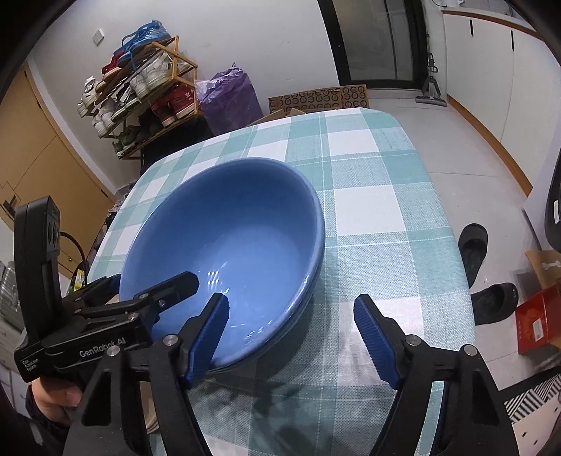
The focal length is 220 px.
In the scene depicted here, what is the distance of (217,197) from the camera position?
0.196 metres

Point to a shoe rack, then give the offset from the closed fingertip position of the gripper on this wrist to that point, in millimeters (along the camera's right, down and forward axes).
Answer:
(140, 94), offset (-681, -706, 486)

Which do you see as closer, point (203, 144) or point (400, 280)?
point (400, 280)

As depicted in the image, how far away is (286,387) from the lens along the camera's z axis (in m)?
0.158

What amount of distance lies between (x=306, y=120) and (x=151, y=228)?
371 mm

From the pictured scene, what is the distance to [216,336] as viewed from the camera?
9.1 centimetres

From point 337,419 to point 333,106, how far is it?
111.2 cm

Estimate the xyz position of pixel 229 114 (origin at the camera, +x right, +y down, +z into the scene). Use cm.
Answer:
(-24.6, -51.8, 73.8)

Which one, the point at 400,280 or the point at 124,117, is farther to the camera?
the point at 124,117

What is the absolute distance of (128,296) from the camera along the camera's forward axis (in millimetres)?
135

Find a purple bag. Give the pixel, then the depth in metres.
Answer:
[231,94], 0.684 metres

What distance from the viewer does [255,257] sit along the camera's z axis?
19.9 cm

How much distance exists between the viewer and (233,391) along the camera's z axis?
0.164 m

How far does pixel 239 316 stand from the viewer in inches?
6.91

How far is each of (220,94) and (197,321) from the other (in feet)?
2.720

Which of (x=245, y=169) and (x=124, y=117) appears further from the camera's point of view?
(x=124, y=117)

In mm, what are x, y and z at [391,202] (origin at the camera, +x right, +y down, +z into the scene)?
(120, -48, 234)

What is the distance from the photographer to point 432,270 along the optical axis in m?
0.177

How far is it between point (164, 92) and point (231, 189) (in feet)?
3.222
